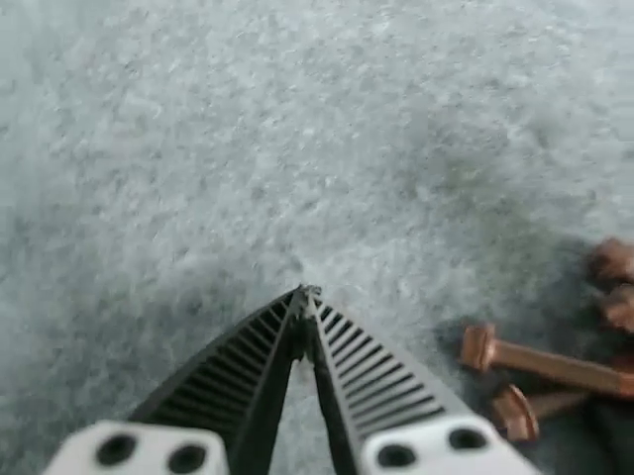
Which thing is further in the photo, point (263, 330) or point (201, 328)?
point (201, 328)

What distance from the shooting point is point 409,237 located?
18.8 cm

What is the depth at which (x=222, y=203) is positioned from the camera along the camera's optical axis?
198 millimetres

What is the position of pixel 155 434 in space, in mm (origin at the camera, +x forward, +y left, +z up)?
(76, 28, -33)

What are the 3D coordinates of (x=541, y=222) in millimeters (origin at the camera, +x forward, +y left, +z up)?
(188, -94, 7)

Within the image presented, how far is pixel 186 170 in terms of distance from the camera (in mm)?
206

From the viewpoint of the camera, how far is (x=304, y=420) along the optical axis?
0.160m

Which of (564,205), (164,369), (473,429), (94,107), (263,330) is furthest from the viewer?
(94,107)

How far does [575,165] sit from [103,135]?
0.219m

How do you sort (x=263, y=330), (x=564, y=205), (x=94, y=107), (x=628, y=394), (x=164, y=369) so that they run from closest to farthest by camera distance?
1. (x=263, y=330)
2. (x=628, y=394)
3. (x=164, y=369)
4. (x=564, y=205)
5. (x=94, y=107)

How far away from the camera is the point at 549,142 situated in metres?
0.205

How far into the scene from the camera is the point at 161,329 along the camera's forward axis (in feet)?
0.573

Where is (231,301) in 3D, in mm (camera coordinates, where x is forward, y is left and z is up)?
(179, 35, -25)

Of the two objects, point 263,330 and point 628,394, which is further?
point 628,394

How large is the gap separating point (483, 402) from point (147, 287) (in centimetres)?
13.6

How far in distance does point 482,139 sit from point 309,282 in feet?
0.346

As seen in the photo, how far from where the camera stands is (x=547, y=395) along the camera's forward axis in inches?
5.75

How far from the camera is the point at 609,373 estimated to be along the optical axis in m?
0.140

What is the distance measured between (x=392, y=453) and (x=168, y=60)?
0.226 meters

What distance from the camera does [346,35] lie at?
0.783 feet

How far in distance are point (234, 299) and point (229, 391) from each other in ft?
0.293

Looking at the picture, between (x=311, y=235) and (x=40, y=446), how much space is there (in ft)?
0.415

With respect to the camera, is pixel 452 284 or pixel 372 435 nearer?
pixel 372 435
